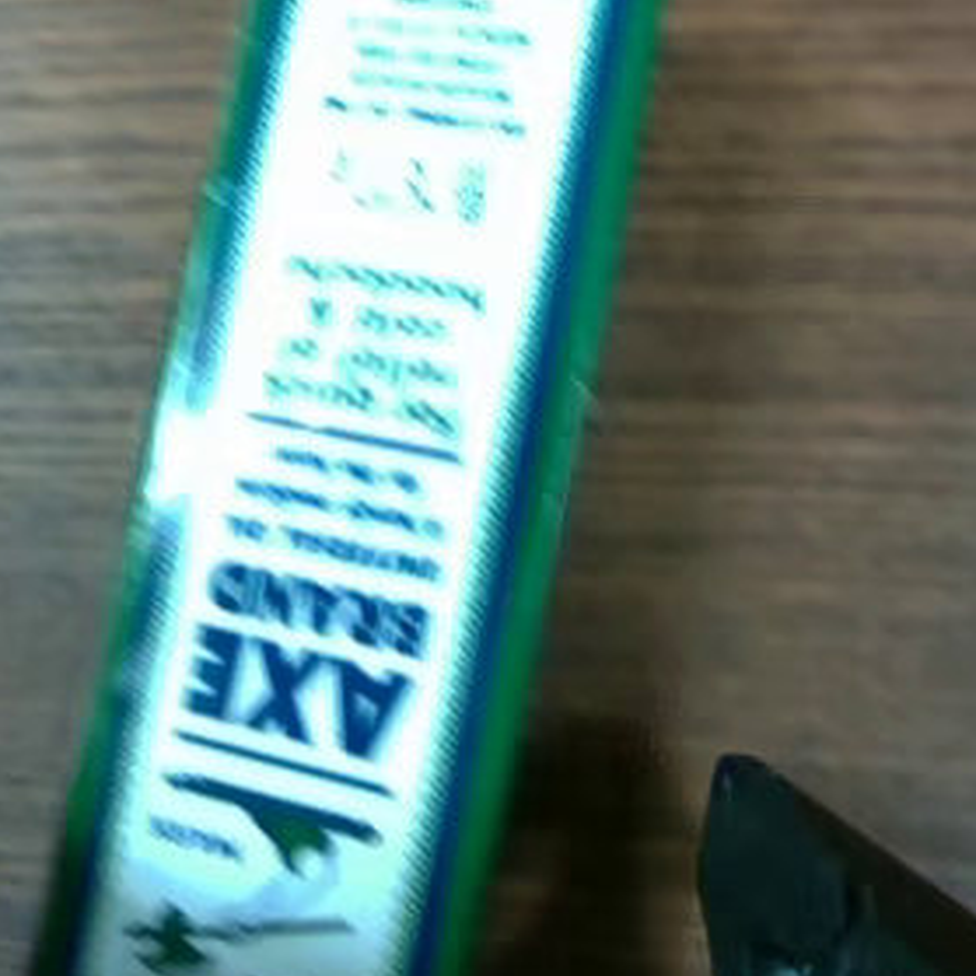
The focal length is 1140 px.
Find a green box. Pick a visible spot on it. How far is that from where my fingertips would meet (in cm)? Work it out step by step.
Where the fingertips would meet: at (333, 809), depth ≈ 9.5 cm
Green box: at (288, 799), depth ≈ 8.1 cm
Forward = object depth − fingertip depth = 8.1 − 9.5 = -1.4 cm
Right of the fingertips ≈ -0.3 cm
Down from the fingertips ≈ -0.6 cm
Straight-line distance = √(forward² + right² + down²) = √((-1.4)² + (-0.3)² + (-0.6)²) = 1.6 cm
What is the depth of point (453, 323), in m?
0.082
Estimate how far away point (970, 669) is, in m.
0.098
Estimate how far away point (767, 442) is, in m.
0.103
